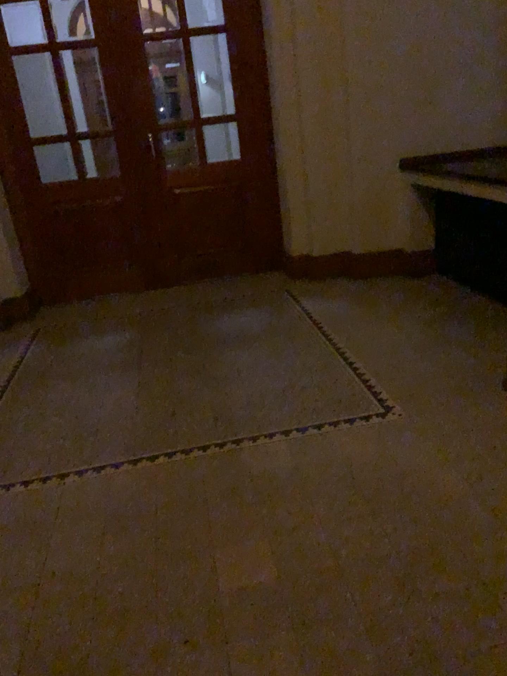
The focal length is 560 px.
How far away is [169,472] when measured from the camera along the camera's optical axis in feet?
8.14

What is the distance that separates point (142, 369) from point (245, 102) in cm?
273

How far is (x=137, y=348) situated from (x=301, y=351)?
1.17m

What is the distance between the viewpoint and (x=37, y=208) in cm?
495

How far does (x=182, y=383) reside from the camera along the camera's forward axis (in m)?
3.32

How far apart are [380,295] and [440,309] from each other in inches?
22.7

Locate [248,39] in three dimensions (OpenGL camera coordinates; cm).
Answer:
(-3, 245, -474)

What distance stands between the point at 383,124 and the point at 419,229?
0.91 m

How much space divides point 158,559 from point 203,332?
2253 millimetres

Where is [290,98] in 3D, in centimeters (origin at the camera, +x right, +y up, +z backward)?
(31, 188, -455)

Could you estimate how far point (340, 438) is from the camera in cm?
257

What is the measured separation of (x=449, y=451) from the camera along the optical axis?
2.38 meters

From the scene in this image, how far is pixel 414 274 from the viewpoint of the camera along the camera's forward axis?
4797 millimetres

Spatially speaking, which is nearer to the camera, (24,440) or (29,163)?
(24,440)

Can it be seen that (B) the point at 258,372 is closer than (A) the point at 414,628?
No

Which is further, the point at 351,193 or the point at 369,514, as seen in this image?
the point at 351,193

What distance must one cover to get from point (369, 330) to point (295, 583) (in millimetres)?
2226

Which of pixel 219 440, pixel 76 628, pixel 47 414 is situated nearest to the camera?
pixel 76 628

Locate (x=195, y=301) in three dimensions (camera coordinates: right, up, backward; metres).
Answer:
(-0.49, 0.25, -4.85)

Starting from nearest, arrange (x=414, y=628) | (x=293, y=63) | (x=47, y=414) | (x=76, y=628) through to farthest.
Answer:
(x=414, y=628) → (x=76, y=628) → (x=47, y=414) → (x=293, y=63)

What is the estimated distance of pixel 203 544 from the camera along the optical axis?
202 centimetres

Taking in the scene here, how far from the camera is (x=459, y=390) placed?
9.36ft

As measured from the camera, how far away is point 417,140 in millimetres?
4543
